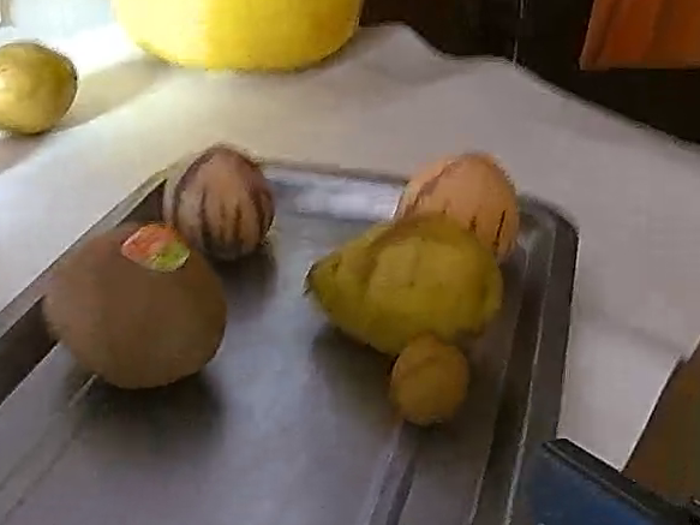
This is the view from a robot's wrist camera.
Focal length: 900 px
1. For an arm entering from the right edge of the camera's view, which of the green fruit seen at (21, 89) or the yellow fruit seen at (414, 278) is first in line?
The yellow fruit.
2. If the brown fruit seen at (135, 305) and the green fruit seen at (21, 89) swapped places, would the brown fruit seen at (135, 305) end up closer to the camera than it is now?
No.
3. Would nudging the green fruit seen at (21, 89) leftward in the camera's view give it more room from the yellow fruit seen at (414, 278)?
Yes.
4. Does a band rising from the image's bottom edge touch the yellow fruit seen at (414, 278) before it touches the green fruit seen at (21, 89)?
Yes.
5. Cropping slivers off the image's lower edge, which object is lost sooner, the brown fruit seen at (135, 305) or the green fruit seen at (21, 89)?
The brown fruit.
